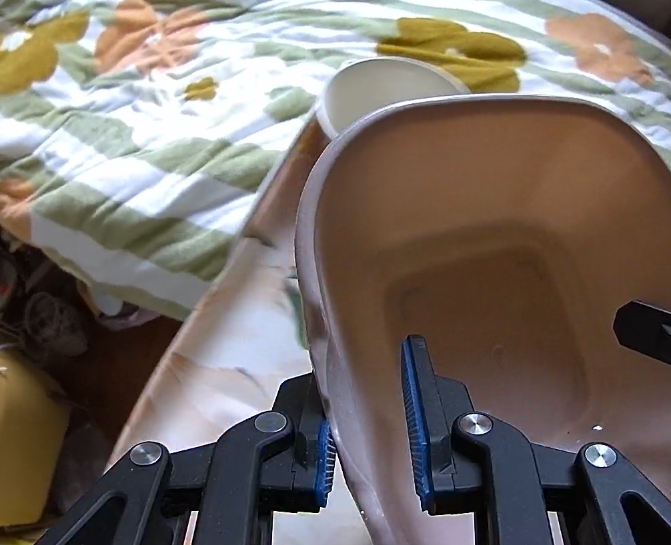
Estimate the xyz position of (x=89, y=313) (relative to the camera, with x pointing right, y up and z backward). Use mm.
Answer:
(-707, -126, -1023)

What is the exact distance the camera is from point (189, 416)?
0.233 meters

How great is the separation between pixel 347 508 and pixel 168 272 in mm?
440

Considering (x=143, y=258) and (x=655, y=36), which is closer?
(x=143, y=258)

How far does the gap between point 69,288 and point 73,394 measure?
291 mm

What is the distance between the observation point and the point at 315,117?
278 mm

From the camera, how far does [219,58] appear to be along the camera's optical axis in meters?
0.678

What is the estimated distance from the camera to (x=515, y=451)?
68 millimetres

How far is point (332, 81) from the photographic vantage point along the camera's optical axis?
28.2 centimetres

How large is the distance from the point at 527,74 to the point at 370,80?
561mm

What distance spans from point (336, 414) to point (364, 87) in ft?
0.873

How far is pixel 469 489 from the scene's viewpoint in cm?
6.5

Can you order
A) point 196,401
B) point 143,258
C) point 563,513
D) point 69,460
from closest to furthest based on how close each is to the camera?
point 563,513 < point 196,401 < point 143,258 < point 69,460

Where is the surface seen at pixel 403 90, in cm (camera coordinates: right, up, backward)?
(5.2, 14.3, -29.8)

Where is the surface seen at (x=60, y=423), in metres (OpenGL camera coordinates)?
(-0.660, -0.365, -0.770)

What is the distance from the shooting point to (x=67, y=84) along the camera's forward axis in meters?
0.608

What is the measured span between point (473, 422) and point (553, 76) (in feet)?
2.766

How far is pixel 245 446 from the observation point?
75 mm

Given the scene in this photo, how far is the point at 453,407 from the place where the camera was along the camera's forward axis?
84 millimetres

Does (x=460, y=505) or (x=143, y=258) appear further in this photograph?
(x=143, y=258)

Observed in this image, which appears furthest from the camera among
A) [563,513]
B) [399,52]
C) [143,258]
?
[399,52]

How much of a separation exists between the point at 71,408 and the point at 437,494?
1.055 metres

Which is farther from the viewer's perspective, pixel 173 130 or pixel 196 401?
pixel 173 130
